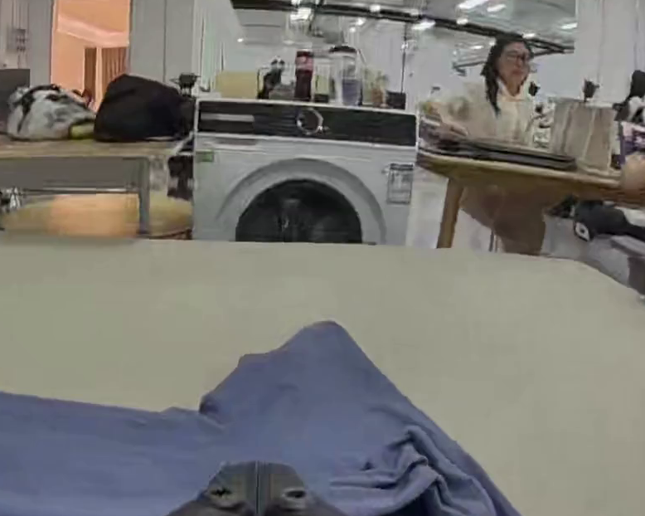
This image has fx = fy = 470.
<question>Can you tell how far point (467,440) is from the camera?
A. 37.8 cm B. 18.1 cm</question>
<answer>A</answer>
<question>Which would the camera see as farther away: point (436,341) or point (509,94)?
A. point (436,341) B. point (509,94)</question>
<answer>B</answer>
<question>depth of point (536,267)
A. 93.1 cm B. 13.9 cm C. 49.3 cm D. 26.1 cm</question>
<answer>A</answer>
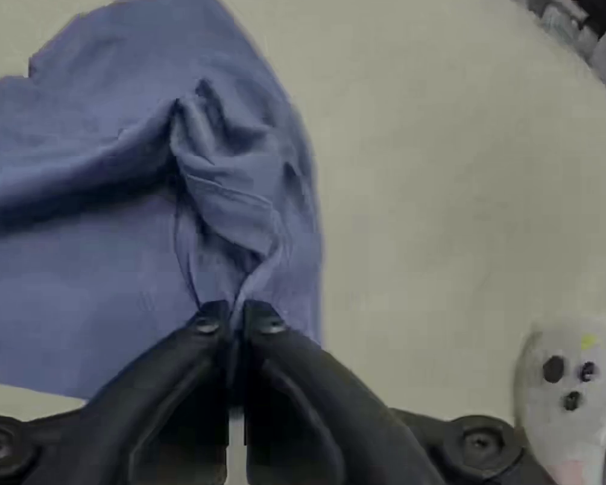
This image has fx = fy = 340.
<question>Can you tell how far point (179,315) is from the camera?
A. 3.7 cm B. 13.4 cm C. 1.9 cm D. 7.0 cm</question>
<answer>B</answer>
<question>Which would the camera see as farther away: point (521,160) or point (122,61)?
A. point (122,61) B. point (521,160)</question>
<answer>B</answer>
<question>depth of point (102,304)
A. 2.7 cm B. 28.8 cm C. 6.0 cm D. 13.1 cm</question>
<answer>D</answer>
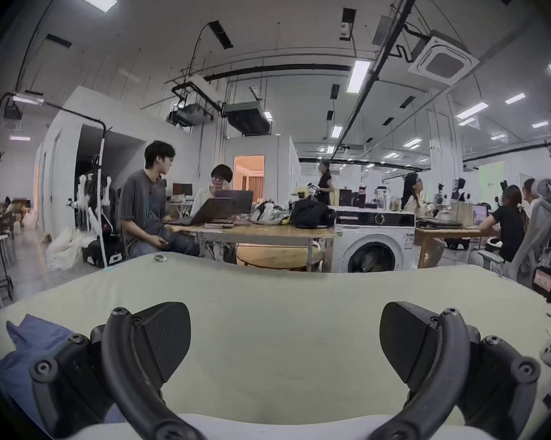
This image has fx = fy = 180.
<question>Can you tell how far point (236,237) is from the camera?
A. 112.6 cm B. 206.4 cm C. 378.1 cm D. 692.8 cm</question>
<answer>A</answer>
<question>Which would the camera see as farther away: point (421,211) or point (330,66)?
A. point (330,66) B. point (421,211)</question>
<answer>A</answer>
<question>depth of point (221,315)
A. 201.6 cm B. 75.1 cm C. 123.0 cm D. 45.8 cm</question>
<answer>D</answer>
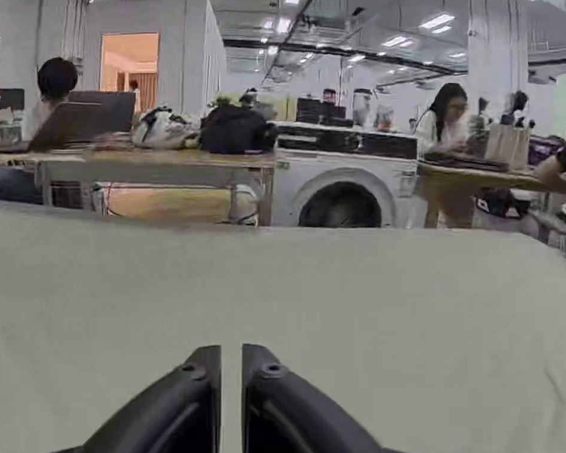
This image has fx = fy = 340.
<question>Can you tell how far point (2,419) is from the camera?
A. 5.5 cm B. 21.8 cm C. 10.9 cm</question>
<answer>B</answer>
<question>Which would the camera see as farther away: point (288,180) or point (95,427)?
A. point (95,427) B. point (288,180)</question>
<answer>B</answer>
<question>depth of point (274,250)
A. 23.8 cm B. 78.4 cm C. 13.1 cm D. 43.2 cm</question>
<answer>B</answer>
